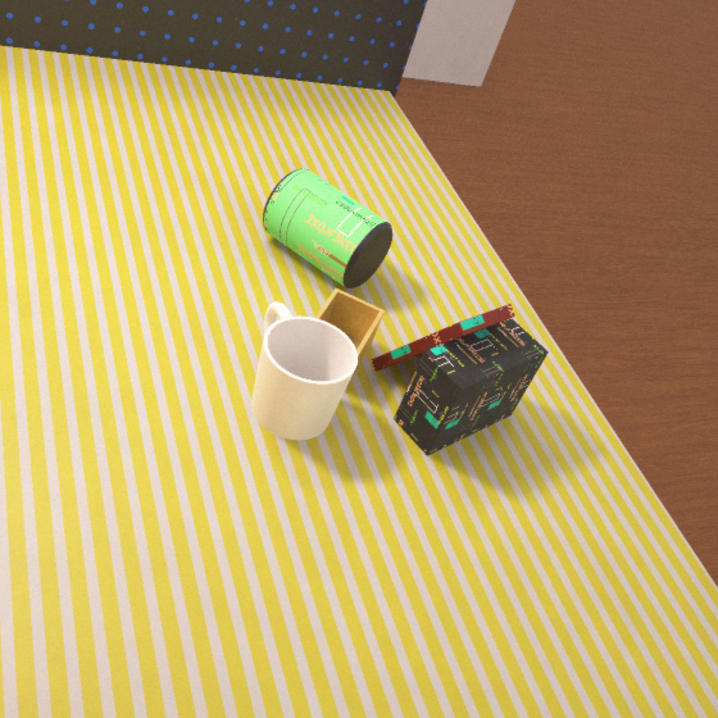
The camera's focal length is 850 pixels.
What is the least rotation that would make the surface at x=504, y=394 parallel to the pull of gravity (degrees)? 0
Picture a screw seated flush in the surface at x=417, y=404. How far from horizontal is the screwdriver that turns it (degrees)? 0
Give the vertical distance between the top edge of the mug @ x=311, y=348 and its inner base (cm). 6
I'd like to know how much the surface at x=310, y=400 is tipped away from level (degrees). 87
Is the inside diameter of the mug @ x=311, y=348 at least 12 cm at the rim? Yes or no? no
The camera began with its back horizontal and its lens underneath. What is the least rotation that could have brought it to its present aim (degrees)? 49
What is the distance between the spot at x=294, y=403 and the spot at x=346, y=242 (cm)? 20
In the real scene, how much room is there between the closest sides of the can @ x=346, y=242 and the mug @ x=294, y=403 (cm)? 10
